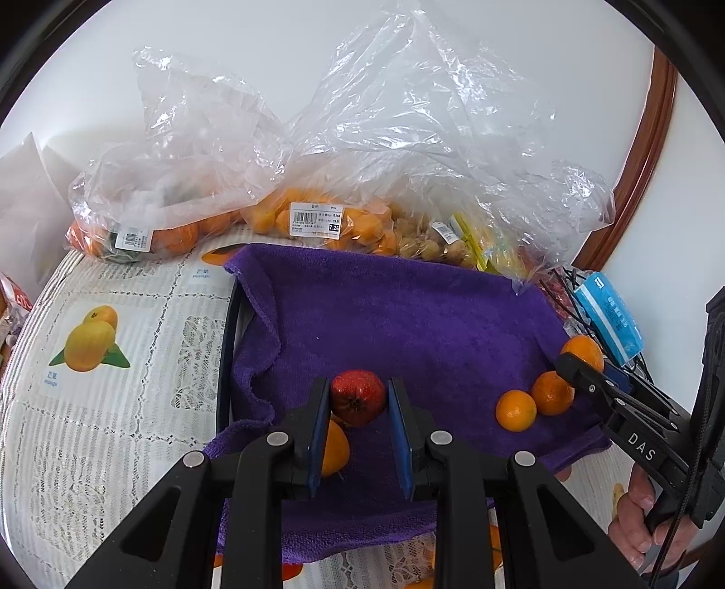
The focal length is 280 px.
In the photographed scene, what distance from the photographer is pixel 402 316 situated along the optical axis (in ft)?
0.813

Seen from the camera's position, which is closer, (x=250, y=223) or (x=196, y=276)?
(x=196, y=276)

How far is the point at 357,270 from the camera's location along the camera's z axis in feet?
0.798

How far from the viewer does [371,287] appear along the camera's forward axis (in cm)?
25.4

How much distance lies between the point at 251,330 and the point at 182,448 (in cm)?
9.4

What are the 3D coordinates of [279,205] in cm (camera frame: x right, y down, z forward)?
(-8.1, -11.3, 26.7)

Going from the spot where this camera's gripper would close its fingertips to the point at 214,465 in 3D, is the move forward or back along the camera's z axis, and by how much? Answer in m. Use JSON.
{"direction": "back", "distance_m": 0.063}

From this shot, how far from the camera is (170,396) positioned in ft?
0.475

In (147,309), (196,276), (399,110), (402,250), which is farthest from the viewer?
(402,250)

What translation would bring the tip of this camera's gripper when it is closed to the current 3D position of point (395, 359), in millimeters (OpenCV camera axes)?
(30, 0, 81)

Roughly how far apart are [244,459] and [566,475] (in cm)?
26.8

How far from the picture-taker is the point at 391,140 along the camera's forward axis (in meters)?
0.129

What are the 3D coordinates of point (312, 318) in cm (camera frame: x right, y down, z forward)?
(-3.5, 0.3, 21.8)

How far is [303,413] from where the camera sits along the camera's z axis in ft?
0.300

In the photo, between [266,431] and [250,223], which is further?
[250,223]

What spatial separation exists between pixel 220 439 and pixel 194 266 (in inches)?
7.00

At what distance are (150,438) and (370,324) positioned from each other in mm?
187

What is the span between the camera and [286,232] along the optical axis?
11.03 inches

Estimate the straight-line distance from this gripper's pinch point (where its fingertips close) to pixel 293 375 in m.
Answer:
0.065

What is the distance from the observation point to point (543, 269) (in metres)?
0.228

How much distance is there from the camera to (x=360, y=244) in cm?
28.9

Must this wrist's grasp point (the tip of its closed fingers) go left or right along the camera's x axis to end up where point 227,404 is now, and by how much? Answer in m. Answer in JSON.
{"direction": "left", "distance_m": 0.068}

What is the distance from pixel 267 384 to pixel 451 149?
17.5 centimetres

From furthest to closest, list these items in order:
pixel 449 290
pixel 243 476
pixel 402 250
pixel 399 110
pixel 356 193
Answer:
pixel 402 250 > pixel 449 290 > pixel 356 193 > pixel 399 110 > pixel 243 476

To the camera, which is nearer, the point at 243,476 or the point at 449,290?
the point at 243,476

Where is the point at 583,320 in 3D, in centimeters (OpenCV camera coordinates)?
(33.6, 0.9, 31.5)

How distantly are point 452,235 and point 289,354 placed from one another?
0.242m
